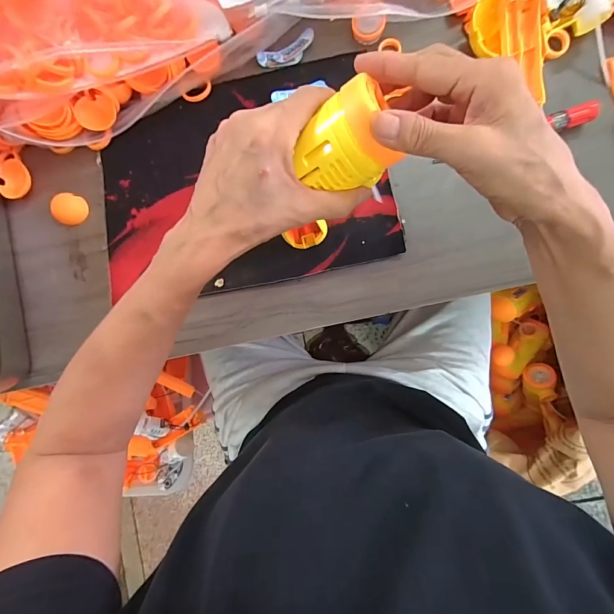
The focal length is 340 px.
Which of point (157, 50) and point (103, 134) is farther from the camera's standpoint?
point (103, 134)

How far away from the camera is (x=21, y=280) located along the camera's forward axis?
15.07 inches

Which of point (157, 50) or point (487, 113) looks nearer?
point (487, 113)

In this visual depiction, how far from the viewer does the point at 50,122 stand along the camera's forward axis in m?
0.358

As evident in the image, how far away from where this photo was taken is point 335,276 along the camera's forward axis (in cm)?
35.9

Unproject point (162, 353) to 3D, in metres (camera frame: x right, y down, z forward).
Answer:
(-0.112, 0.036, 0.261)

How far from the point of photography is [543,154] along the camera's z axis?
0.580ft

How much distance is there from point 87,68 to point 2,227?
20.0cm

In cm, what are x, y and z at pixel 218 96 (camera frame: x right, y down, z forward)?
(-10.1, -24.1, 38.4)

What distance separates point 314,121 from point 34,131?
13.10 inches

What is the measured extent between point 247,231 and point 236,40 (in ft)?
0.880

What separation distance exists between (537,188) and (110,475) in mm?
337

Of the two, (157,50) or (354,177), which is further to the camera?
(157,50)

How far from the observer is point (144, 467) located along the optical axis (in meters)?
0.576

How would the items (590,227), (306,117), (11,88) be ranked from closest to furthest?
(590,227)
(306,117)
(11,88)

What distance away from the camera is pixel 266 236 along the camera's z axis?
0.229 m

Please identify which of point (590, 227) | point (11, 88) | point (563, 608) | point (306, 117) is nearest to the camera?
point (563, 608)

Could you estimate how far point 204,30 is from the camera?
34.0 cm

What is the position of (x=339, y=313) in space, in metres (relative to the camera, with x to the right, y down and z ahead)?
(0.035, 0.007, 0.363)

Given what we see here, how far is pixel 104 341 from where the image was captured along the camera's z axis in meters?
0.237

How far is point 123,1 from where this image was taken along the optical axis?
12.50 inches

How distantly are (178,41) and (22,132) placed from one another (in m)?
0.190

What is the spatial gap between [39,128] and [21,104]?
30mm
